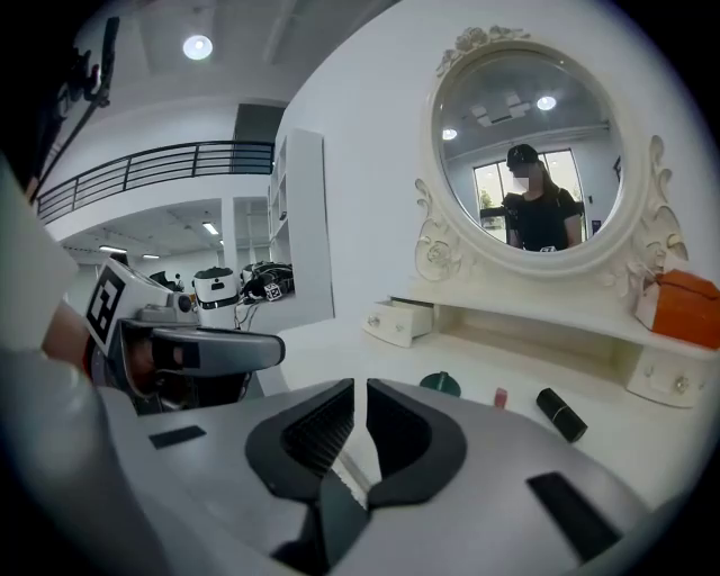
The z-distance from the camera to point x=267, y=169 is 8.3 feet.
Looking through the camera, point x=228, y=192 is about 7.2 feet away.
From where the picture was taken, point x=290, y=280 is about 3.6 feet away.
